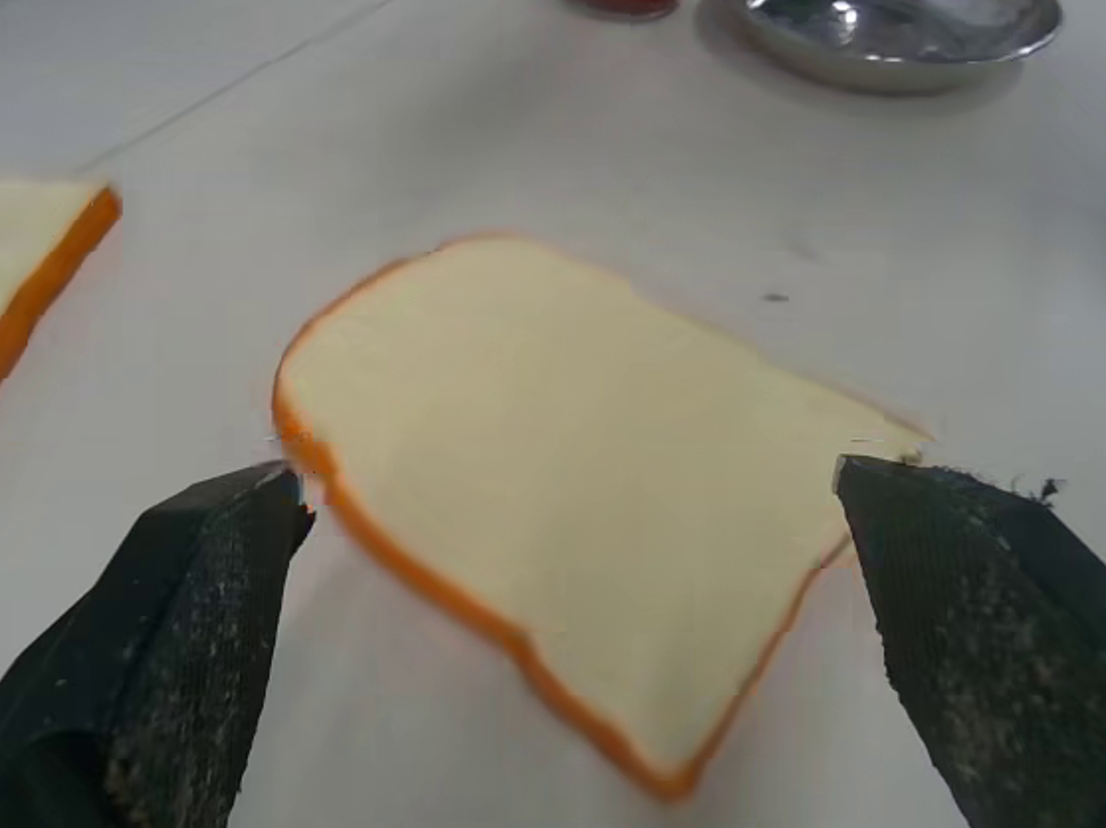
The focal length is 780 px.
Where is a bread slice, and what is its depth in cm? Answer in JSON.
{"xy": [567, 458], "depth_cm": 18.0}
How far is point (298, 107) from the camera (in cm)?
29.8
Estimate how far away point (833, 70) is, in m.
0.318
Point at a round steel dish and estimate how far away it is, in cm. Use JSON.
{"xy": [867, 12], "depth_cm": 35.9}
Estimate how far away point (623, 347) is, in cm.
20.4
